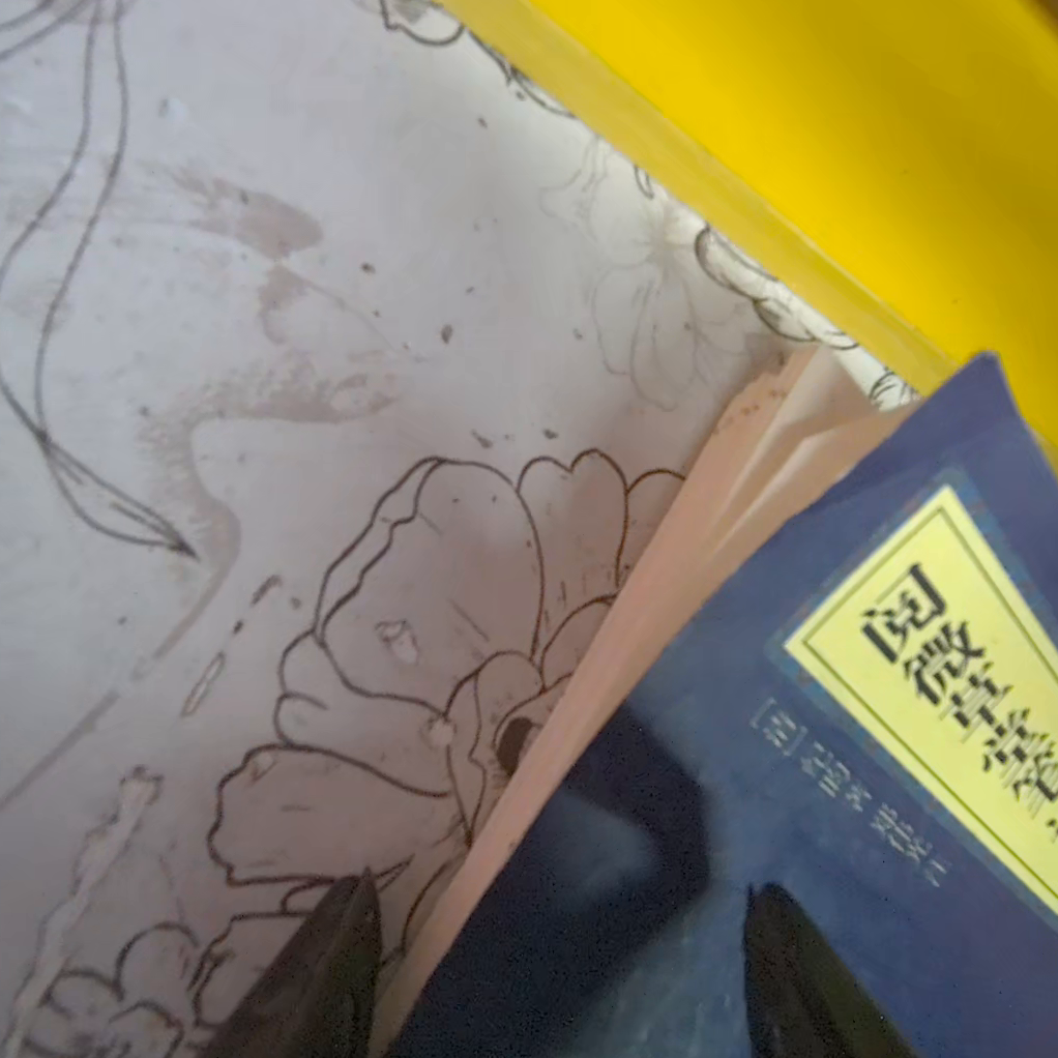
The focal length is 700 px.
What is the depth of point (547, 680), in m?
0.113
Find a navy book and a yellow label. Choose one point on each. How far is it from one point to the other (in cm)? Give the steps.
Navy book: at (911, 736), depth ≈ 11.7 cm
Yellow label: at (924, 641), depth ≈ 11.4 cm
Difference in the image plane ≈ 1.5 cm
Depth difference = 11.7 - 11.4 = 0.3 cm
Straight-line distance = √(difference in the image plane² + depth difference²) = √(1.5² + 0.3²) = 1.5 cm
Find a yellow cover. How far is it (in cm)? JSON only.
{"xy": [835, 77], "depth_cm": 14.1}
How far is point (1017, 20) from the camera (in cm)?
17.0
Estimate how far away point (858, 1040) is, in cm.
6.5
